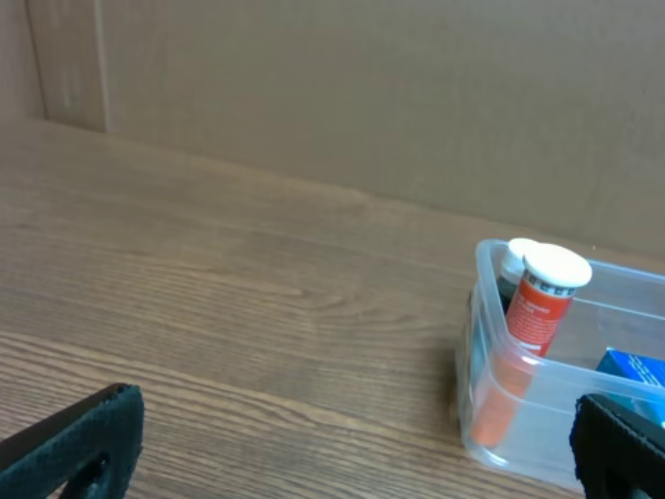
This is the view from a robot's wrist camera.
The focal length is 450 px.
(1) Does the orange bottle seen at (538, 297) lie closer than 10 cm to the tips of the claw? Answer in JSON.
Solution: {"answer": false}
